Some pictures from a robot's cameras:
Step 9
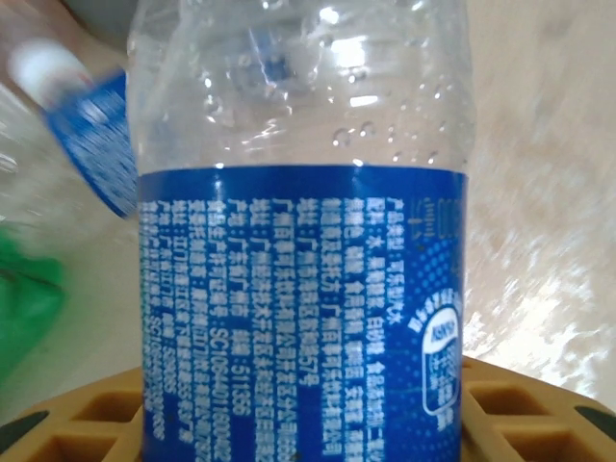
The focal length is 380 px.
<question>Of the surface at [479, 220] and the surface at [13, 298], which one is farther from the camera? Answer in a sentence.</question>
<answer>The surface at [479, 220] is deeper.</answer>
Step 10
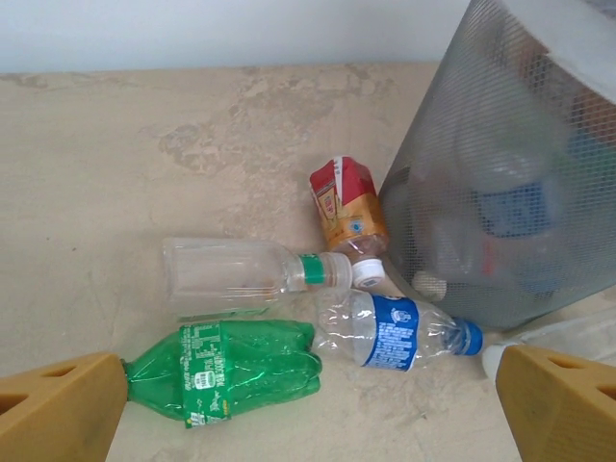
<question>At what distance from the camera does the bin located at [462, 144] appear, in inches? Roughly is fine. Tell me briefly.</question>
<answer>Around 11 inches.</answer>
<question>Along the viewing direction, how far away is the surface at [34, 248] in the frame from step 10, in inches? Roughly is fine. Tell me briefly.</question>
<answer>Estimated at 13 inches.</answer>
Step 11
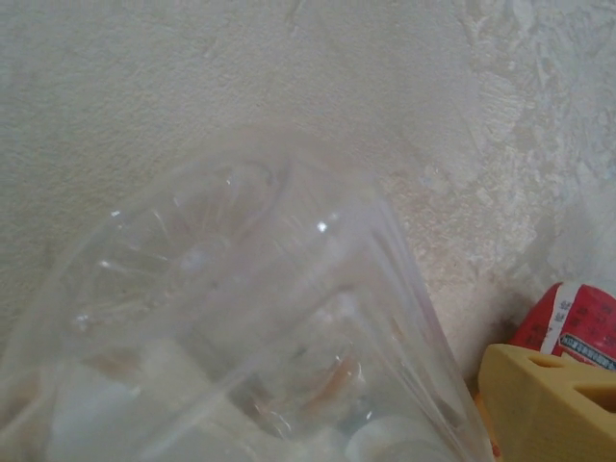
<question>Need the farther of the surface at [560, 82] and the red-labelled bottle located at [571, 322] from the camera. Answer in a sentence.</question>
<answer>The surface at [560, 82] is further.</answer>
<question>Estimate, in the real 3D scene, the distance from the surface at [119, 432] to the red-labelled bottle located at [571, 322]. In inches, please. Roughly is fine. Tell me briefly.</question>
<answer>Somewhere around 7 inches.</answer>
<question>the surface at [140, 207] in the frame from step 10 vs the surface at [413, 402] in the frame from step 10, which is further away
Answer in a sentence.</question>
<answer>That's the surface at [140, 207] in the frame from step 10.</answer>
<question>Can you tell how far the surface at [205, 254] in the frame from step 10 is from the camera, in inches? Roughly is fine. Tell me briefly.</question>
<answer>Depth: 11 inches.</answer>
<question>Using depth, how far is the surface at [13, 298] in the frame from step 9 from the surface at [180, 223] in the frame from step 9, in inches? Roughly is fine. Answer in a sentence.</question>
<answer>They're about 6 inches apart.</answer>
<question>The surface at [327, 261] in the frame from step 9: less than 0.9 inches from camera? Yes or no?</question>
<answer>no</answer>
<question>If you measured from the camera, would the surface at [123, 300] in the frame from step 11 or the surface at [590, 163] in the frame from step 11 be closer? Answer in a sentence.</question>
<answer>The surface at [123, 300] in the frame from step 11 is nearer.</answer>
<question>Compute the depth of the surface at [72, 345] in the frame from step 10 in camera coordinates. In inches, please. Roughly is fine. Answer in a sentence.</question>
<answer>It's 11 inches away.</answer>
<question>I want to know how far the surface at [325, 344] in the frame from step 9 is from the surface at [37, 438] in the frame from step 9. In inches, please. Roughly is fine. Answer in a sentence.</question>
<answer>I get 2 inches.</answer>
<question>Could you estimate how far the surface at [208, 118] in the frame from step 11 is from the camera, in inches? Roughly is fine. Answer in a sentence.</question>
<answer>The surface at [208, 118] in the frame from step 11 sits about 4 inches away.</answer>
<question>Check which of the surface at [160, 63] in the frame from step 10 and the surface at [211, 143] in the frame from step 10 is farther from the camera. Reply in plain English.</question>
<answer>The surface at [160, 63] in the frame from step 10, I'd say.</answer>
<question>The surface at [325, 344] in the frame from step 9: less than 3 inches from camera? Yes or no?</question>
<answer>yes</answer>
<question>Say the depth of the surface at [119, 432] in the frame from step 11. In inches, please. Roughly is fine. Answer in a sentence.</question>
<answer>The camera is 3 inches from the surface at [119, 432] in the frame from step 11.</answer>
